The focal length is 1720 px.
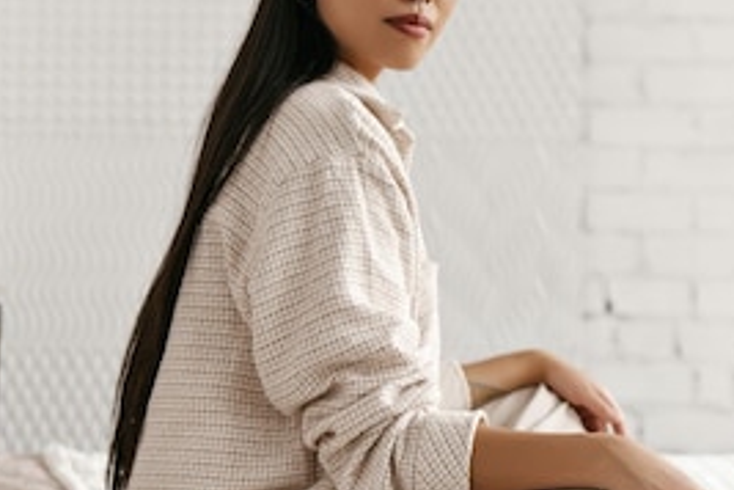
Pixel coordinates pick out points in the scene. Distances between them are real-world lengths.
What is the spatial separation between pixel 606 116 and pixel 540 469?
3.16m

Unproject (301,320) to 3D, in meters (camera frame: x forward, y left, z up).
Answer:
(1.60, 0.06, -0.07)

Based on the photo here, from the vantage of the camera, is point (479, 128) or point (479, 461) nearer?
point (479, 461)

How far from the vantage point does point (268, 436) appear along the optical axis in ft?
5.53

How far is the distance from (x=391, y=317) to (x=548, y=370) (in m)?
0.61

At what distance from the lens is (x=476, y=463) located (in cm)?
158

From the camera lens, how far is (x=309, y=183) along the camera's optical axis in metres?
1.63

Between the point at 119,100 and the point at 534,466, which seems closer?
the point at 534,466

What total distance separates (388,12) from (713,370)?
3053 millimetres

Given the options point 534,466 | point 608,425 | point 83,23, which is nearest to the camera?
point 534,466

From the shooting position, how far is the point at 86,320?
4.51 m

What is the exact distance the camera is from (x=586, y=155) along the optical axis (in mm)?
4629

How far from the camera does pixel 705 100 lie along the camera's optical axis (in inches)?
184

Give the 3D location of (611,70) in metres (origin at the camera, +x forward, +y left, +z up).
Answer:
(4.65, -0.66, 0.47)

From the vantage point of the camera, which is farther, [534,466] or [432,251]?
[432,251]

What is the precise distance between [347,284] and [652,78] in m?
3.20

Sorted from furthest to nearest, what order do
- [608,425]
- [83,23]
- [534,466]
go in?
[83,23], [608,425], [534,466]

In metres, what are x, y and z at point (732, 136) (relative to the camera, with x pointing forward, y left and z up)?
(4.67, -0.99, 0.30)

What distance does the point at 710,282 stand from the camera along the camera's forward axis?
4670 millimetres

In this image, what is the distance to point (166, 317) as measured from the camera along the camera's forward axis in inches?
72.7

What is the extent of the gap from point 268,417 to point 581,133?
305 cm

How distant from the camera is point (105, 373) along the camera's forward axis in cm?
451

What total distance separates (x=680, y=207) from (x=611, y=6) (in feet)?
1.89
